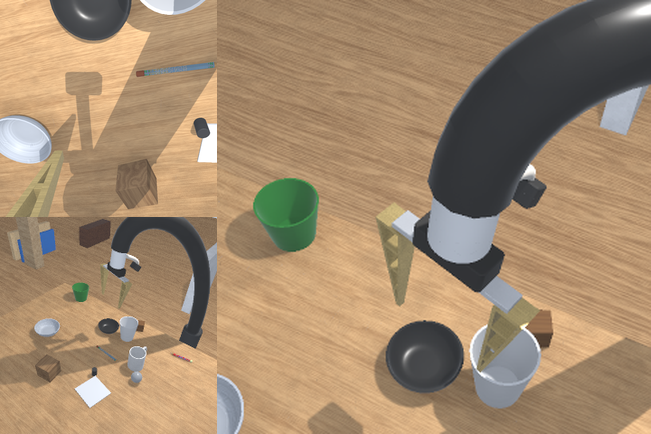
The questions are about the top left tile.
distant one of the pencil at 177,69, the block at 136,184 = The block.
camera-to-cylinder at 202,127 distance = 373 mm.
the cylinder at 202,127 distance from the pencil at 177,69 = 109 mm.
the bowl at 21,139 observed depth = 470 mm.
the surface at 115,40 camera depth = 334 mm.
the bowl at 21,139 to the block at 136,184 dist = 243 mm.
